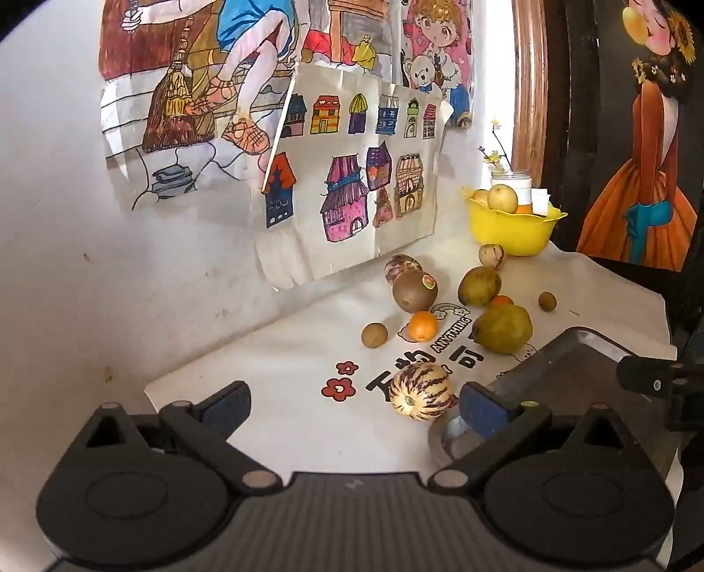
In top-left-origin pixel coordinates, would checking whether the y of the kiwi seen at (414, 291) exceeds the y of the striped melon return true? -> no
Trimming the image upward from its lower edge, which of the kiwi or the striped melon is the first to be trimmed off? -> the striped melon
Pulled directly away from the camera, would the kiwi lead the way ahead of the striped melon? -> yes
